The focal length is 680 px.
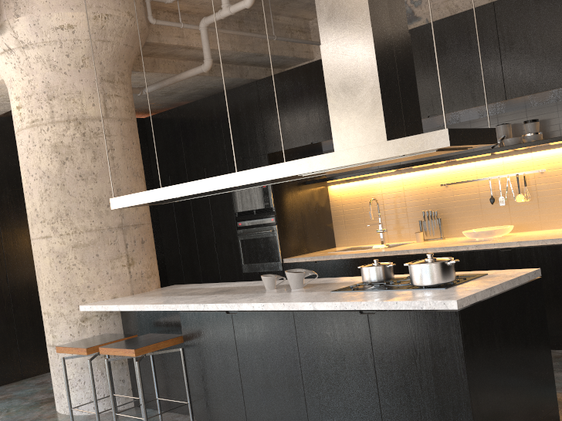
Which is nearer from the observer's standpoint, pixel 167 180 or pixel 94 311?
pixel 94 311

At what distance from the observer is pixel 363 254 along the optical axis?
279 inches

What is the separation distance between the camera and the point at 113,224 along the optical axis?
5.91 meters

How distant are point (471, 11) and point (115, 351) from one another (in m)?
4.12

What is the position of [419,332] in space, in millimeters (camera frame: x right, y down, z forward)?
(700, 619, 3436)

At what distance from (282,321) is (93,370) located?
2450 mm

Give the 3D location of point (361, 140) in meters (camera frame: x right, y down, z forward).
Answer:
(0.46, -0.40, 3.93)

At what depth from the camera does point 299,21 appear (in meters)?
8.44

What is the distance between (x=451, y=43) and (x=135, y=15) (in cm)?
282

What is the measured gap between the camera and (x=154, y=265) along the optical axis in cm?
628

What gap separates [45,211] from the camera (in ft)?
19.2

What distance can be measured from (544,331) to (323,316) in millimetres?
1308

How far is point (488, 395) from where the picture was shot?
341 centimetres

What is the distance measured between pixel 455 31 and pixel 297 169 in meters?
2.78

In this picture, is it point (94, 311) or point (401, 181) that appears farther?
point (401, 181)

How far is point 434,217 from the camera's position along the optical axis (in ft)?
24.5

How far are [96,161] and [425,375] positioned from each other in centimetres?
359

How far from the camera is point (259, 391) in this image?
428 centimetres

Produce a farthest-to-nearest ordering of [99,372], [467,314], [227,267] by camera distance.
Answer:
[227,267] > [99,372] > [467,314]

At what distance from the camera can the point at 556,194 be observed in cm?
665

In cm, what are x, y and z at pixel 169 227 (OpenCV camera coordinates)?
(-150, 24, 923)

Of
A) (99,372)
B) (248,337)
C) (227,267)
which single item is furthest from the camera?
(227,267)

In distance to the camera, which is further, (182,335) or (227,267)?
(227,267)
